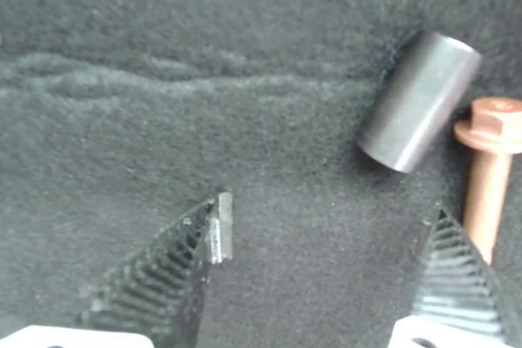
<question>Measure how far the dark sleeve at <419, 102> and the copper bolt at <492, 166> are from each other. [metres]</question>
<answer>roughly 0.034 m</answer>
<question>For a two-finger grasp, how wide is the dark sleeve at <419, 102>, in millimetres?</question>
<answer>roughly 19 mm</answer>
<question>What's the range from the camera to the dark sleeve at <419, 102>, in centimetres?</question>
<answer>roughly 11.4 cm</answer>
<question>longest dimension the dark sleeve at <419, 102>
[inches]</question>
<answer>roughly 1.5 in</answer>
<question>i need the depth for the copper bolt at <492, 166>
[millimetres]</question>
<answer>roughly 126 mm</answer>
